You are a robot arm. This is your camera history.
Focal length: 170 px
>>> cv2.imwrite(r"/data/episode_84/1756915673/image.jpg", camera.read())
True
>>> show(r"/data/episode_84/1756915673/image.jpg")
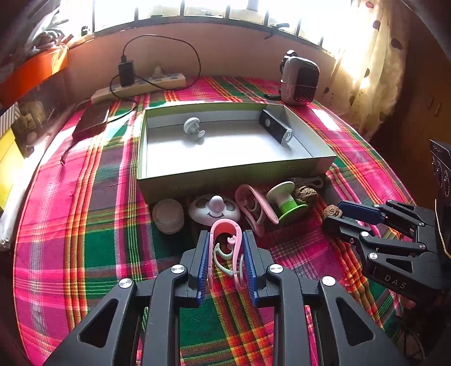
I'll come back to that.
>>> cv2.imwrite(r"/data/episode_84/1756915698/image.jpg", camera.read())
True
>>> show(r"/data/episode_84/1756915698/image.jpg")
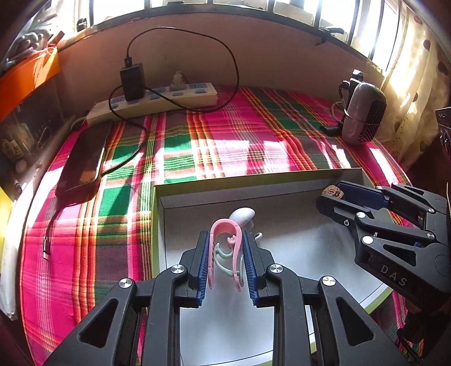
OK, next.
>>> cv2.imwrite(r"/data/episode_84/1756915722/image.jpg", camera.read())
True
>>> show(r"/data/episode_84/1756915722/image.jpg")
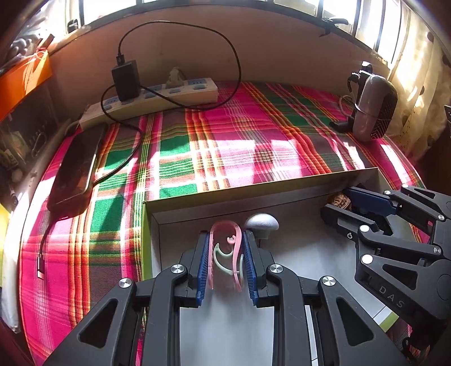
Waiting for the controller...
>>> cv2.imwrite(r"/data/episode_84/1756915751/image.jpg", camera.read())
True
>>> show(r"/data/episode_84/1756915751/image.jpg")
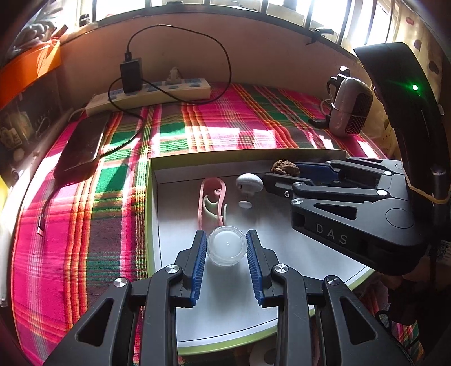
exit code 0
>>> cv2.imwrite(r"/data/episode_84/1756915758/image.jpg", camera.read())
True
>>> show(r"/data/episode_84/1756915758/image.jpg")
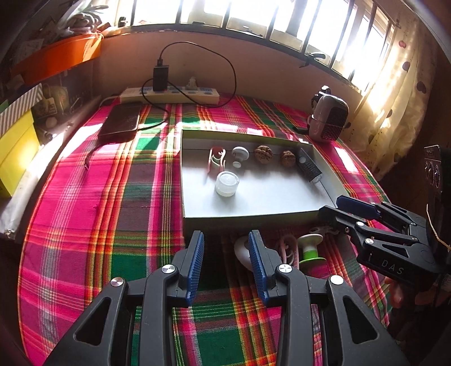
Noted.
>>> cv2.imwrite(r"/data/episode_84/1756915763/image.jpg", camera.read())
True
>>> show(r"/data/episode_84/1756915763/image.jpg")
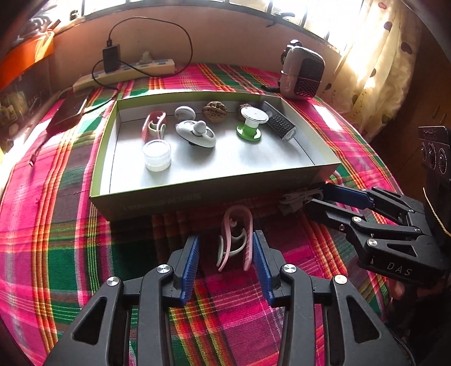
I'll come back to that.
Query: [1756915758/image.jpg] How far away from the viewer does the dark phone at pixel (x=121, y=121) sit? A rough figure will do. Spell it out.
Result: Two hundred sixty-five millimetres.
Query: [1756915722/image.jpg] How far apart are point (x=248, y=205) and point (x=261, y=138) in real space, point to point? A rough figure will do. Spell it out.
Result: One hundred thirteen millimetres.
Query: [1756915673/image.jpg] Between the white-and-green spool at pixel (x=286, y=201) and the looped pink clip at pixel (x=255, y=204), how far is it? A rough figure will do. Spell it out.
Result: Thirty millimetres.
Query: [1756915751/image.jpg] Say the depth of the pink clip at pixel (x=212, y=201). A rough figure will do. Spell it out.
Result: One hundred forty-five millimetres.
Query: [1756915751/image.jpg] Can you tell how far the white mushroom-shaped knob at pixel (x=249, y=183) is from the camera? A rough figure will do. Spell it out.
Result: One hundred fifty-two millimetres.
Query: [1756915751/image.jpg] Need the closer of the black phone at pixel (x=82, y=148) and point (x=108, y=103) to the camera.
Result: The black phone at pixel (x=82, y=148).
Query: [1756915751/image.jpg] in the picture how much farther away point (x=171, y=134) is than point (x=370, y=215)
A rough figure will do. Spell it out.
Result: One hundred fifty-six millimetres.
